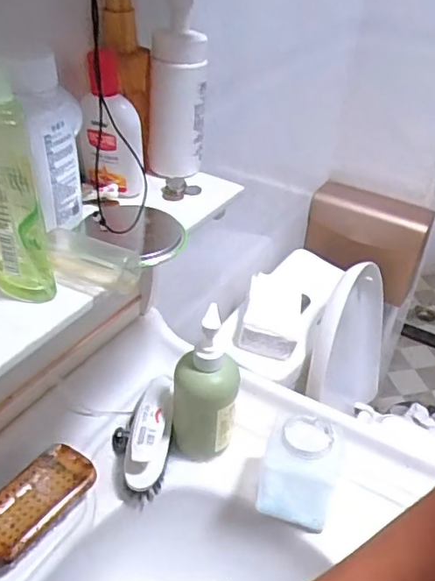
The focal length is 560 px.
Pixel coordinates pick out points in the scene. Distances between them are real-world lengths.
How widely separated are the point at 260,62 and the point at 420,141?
2.536 feet

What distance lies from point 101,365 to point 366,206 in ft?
2.40

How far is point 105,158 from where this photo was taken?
1.588 feet

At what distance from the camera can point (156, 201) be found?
0.51 meters

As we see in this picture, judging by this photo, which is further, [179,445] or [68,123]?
[179,445]

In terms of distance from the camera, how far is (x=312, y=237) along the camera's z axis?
1.21 metres

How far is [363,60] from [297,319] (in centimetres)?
54.9

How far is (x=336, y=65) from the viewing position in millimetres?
1084

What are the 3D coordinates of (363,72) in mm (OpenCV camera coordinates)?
(300, -447, 1174)

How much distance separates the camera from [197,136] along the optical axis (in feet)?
1.76

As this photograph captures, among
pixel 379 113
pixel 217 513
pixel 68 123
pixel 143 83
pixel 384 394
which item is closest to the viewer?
pixel 68 123

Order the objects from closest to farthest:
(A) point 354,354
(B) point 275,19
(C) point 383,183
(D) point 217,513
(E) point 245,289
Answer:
(D) point 217,513
(B) point 275,19
(E) point 245,289
(A) point 354,354
(C) point 383,183

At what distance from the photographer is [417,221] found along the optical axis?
3.815ft

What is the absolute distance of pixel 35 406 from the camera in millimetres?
589

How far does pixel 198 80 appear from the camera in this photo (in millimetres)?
507

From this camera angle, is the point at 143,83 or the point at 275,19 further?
the point at 275,19

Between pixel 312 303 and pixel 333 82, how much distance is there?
44.4cm

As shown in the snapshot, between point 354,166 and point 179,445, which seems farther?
point 354,166

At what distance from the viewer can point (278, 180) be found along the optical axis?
1274 millimetres

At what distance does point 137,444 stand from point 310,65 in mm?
746

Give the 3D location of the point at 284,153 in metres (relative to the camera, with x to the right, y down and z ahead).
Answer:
(0.141, -0.289, 1.201)

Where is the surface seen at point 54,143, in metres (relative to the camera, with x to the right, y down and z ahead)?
(-0.117, -0.105, 0.406)

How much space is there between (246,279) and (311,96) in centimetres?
38.7
